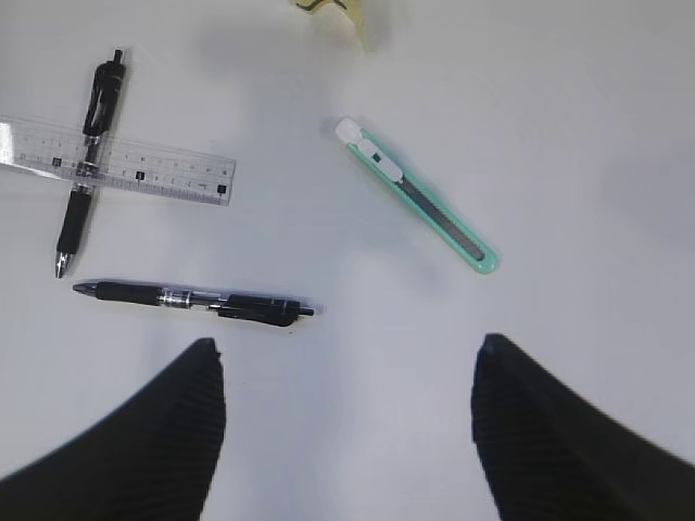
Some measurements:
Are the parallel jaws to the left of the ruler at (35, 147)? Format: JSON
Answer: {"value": false}
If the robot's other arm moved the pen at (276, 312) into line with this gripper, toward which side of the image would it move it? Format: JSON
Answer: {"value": "right"}
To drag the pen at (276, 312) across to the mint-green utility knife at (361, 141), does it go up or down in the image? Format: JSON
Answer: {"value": "up"}
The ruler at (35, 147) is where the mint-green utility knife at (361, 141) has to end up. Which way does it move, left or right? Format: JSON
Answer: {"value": "left"}
